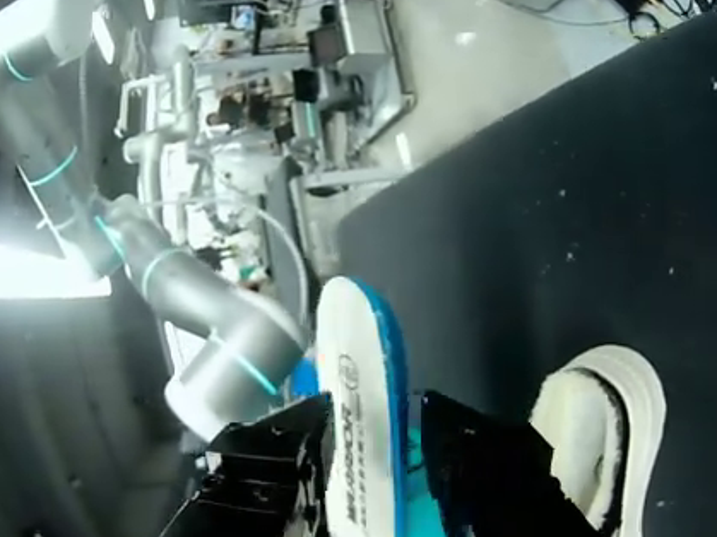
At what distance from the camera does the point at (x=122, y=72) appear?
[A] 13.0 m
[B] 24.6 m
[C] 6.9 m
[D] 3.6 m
[D]
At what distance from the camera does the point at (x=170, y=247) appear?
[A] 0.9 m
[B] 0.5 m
[B]
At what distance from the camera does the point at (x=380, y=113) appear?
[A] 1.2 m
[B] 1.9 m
[B]
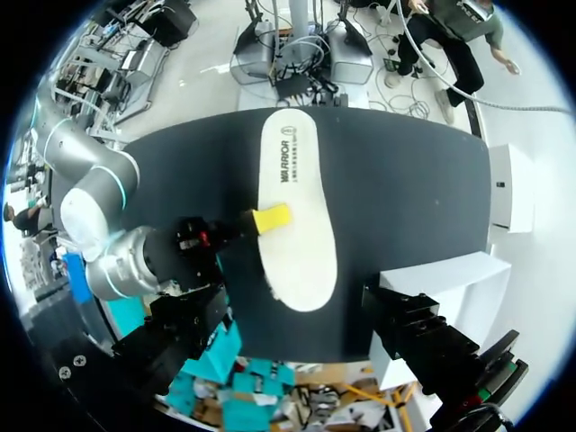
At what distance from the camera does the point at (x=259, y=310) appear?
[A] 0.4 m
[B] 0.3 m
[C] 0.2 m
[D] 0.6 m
[A]
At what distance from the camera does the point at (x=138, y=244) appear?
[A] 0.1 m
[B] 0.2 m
[B]
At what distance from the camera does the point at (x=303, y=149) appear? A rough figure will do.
0.2 m
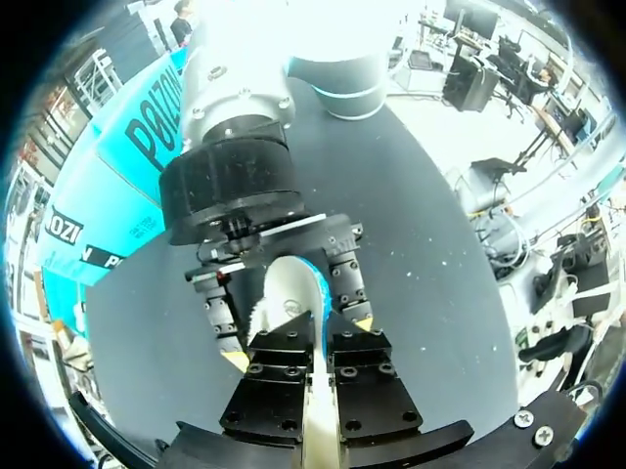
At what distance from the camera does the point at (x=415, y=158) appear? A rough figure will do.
0.2 m
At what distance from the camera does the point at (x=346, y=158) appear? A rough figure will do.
0.2 m
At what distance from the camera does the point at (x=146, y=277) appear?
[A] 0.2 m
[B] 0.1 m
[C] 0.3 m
[A]
